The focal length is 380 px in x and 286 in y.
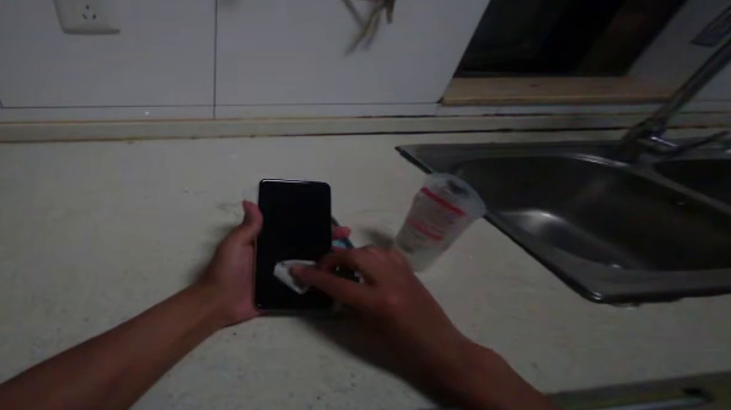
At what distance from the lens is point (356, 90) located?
0.704 meters

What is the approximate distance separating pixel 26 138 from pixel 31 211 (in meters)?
0.257

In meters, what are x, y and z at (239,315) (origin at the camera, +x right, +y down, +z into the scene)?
(-0.107, 0.127, 0.320)

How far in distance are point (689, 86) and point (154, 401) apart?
969 mm

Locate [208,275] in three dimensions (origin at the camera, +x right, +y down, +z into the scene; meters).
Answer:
(-0.132, 0.083, 0.308)

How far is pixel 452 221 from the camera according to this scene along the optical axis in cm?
40.3

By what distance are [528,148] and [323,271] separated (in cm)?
70.2

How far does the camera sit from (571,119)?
1021 mm

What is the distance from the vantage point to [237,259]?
0.317m

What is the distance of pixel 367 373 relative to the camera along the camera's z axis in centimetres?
34.3

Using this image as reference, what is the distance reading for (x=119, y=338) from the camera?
248 millimetres

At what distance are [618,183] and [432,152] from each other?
1.235 feet

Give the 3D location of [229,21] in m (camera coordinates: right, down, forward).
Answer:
(-0.202, -0.382, 0.531)

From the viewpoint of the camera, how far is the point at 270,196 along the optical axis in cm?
36.1

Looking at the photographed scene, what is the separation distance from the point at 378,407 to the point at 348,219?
27.7 centimetres

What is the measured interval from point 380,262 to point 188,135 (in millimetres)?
502

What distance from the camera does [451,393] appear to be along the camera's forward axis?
32.8cm

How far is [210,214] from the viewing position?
47.2cm
